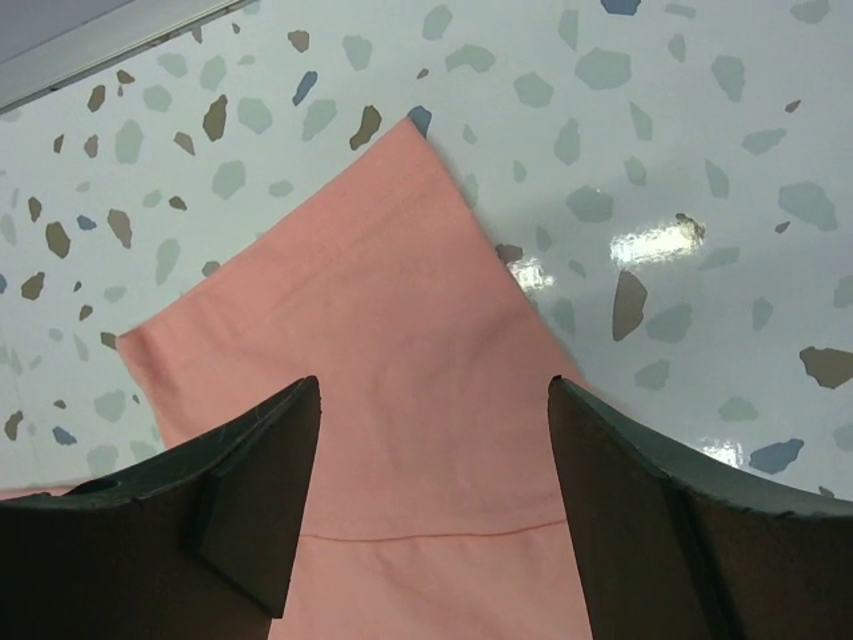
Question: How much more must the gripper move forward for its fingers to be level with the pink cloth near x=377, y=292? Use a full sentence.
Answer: Along where the gripper points, the separation between its tips and the pink cloth near x=377, y=292 is 75 mm.

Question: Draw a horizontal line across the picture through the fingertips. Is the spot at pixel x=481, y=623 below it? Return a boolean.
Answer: True.

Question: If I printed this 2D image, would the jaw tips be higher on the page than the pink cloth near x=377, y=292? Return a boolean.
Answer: False.

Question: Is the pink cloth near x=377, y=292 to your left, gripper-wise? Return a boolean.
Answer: True

